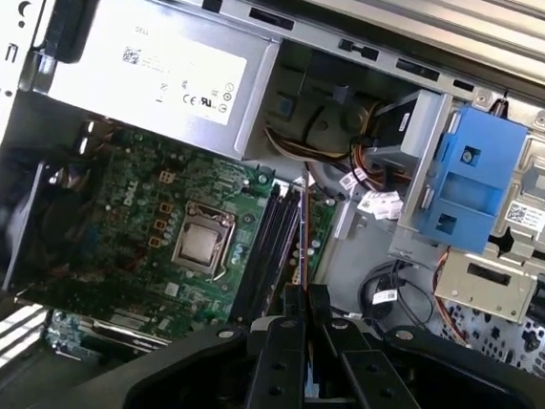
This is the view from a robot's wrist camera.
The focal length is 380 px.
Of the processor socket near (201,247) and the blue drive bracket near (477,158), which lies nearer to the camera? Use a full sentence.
In the depth comparison of the processor socket near (201,247) and the blue drive bracket near (477,158), the closer one is the blue drive bracket.

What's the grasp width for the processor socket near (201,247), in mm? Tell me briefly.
The processor socket near (201,247) has a width of 50 mm.

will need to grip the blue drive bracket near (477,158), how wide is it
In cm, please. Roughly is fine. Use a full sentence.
The estimated width of the blue drive bracket near (477,158) is 4 cm.

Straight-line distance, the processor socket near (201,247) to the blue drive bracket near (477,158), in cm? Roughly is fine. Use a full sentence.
distance from the processor socket near (201,247) to the blue drive bracket near (477,158) is roughly 26 cm

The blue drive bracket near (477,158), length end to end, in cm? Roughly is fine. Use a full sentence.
The longest measurement of the blue drive bracket near (477,158) is around 8 cm.

